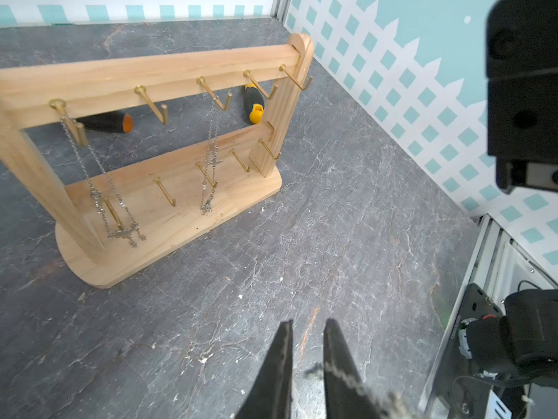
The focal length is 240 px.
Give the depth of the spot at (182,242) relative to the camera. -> About 11.4in
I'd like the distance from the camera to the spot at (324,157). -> About 17.3in
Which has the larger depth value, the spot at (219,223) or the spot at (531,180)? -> The spot at (219,223)
